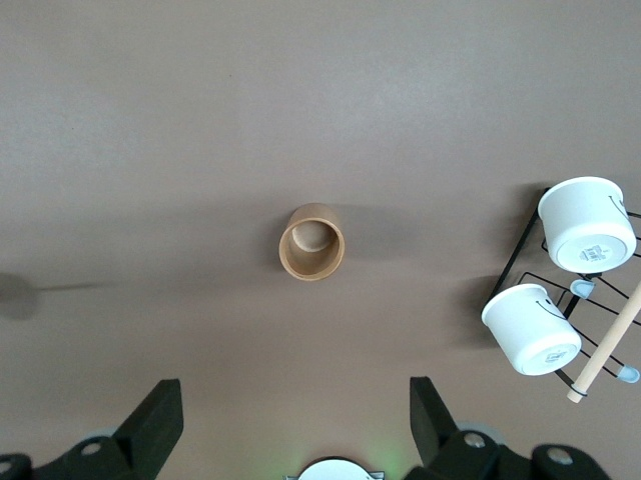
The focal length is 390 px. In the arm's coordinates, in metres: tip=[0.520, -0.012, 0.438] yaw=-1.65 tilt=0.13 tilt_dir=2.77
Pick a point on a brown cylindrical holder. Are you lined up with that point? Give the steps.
Brown cylindrical holder: at (312, 240)
Going straight down, the gripper lands at: (323, 212)
Gap right in the picture ~ -0.016 m
Gap up in the picture ~ -0.040 m
Picture right, in the arm's axes = (cos(yaw), sin(yaw)) = (cos(-1.65), sin(-1.65)) = (-0.079, -0.997)
Picture up, in the arm's axes = (-sin(yaw), cos(yaw)) = (0.997, -0.079)
Move = gap right * picture right + gap up * picture up = -0.016 * (-0.079, -0.997) + (-0.040) * (0.997, -0.079) = (-0.039, 0.019) m
Target = tip + move = (0.520, -0.012) + (-0.039, 0.019) = (0.481, 0.007) m
Length of the move = sqrt((-0.039)**2 + 0.019**2) = 0.043 m
Lined up (within 0.02 m)? 0.043 >= 0.02, so no
